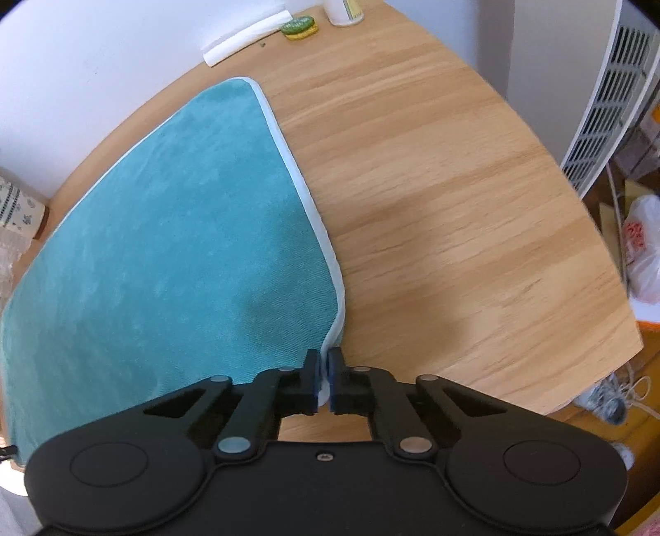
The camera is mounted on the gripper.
**Question:** distance camera the white paper strip seen at (247, 37)
A. 0.427 m
B. 0.281 m
**Answer:** B. 0.281 m

**Question:** Distance from the white paper strip seen at (247, 37) to the towel seen at (164, 256)?
A. 0.939 m
B. 0.517 m
C. 0.284 m
**Answer:** C. 0.284 m

**Question:** Give an estimate of the distance between the surface at (103, 83) and the surface at (230, 151).
A. 2.040 m
B. 1.066 m
C. 0.557 m
D. 0.291 m
**Answer:** D. 0.291 m

